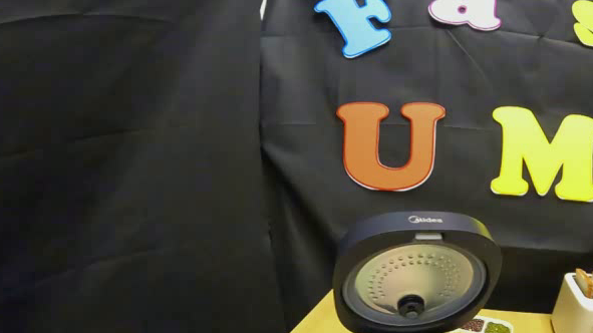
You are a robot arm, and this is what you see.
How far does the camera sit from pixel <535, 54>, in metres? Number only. 0.686
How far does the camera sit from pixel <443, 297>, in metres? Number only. 0.378
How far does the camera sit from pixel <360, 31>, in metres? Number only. 0.915
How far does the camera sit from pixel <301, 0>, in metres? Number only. 0.989
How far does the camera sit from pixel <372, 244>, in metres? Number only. 0.327
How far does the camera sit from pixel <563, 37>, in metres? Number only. 0.633
